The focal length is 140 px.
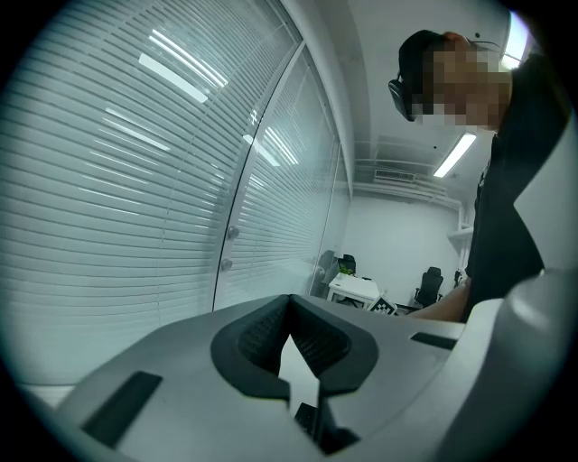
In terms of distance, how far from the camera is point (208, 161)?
305 mm

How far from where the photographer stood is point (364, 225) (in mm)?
3552

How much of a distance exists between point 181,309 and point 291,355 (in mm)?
409

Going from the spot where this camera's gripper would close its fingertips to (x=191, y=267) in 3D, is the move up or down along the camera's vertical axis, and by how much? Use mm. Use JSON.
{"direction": "down", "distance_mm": 48}

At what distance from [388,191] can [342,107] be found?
2.663 metres

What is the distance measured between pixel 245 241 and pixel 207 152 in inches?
12.21

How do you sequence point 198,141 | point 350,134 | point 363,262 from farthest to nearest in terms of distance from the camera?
point 363,262, point 350,134, point 198,141

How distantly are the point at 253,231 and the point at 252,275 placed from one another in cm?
19.2

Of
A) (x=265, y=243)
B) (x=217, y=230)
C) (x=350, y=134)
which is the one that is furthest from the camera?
(x=350, y=134)

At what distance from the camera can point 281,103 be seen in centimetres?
49.8

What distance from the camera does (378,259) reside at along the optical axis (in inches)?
130.90

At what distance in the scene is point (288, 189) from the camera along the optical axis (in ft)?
2.283

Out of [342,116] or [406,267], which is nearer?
[342,116]

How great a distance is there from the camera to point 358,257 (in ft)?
11.562

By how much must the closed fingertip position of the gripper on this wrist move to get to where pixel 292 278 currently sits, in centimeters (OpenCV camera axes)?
(0.9, 29.2, 83.0)

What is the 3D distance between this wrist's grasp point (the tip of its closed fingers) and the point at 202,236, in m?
0.336

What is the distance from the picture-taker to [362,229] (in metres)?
3.559

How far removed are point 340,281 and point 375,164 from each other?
3138mm

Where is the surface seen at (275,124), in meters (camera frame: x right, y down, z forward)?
(-0.063, -0.454, 0.494)

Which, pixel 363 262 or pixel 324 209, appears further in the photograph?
pixel 363 262

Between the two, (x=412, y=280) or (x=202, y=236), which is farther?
(x=412, y=280)

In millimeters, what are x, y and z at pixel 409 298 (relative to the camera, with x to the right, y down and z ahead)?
(3390, 1933, 2879)

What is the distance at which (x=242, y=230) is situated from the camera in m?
0.461

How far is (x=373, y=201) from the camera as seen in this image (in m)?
3.520

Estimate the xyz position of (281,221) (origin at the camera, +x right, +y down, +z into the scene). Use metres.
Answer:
(-0.043, -0.044, 0.687)

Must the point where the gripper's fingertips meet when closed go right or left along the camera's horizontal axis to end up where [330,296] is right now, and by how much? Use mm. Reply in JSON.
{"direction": "right", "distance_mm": 556}

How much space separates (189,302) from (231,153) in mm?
457
